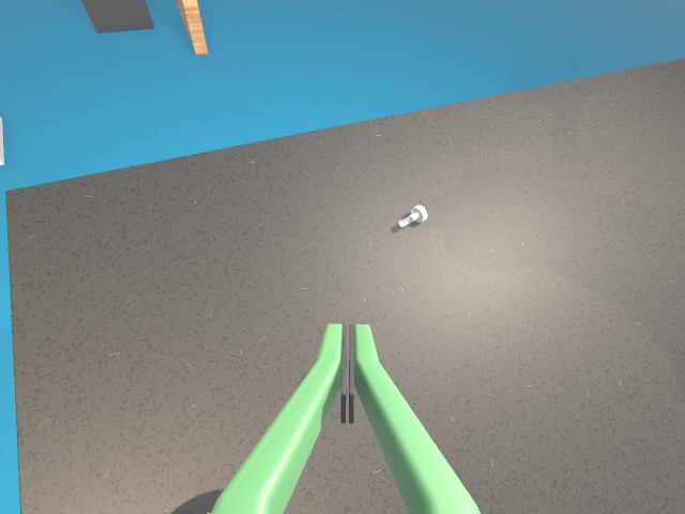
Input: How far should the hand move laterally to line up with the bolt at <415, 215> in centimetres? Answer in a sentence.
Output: The left-right offset of the bolt at <415, 215> with respect to the end effector is 7.6 centimeters right.
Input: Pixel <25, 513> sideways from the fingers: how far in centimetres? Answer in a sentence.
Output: Taken left-right from the claw, pixel <25, 513> is located 22.4 centimeters left.
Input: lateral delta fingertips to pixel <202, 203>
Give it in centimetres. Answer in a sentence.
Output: The sideways correction needed to align the end effector with pixel <202, 203> is 15.9 centimeters left.
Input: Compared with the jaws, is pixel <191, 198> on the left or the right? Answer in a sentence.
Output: From the hand's current position, pixel <191, 198> is to the left.
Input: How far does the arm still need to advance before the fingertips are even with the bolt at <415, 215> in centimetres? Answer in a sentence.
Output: Moving straight along its axis, the tool tip reaches the level of the bolt at <415, 215> after 26.8 centimeters.
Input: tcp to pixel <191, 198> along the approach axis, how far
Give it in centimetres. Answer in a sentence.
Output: The forward distance from the fingertips along the approach axis to pixel <191, 198> is 25.2 centimeters.
